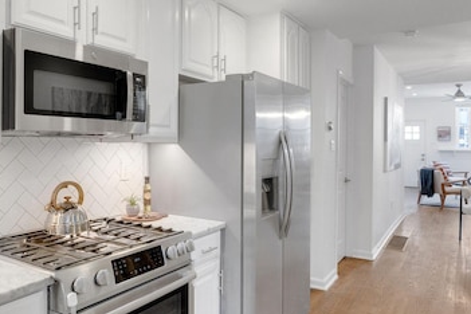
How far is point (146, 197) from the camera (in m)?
2.559
